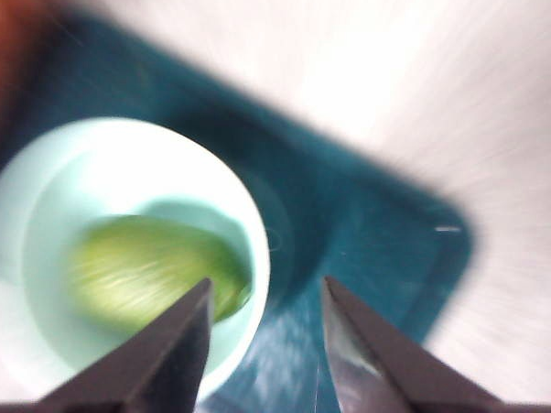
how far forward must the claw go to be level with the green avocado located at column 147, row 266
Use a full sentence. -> The along-axis distance from the fingertips to the green avocado located at column 147, row 266 works out to 5 cm.
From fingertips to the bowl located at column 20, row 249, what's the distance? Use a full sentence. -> From the fingertips, the distance to the bowl located at column 20, row 249 comes to 13 cm.
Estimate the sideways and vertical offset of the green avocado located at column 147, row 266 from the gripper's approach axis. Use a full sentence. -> Aligning the claw with the green avocado located at column 147, row 266 in the gripper's own frame takes 5 cm to the left and 2 cm down.
